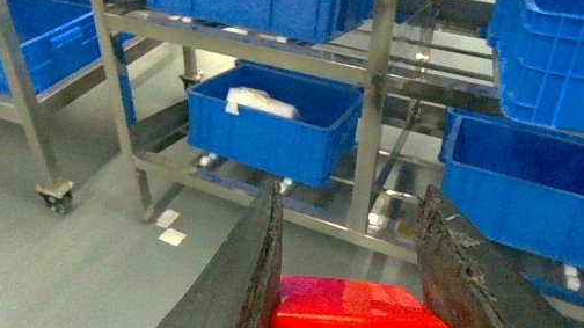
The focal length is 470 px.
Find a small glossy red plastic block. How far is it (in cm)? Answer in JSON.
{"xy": [329, 322], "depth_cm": 7.6}
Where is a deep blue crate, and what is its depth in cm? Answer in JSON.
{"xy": [300, 148], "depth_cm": 115.8}
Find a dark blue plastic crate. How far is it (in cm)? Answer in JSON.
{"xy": [570, 198], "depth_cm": 94.2}
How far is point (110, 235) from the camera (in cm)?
137.1
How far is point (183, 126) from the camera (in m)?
1.476
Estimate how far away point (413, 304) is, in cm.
7.3
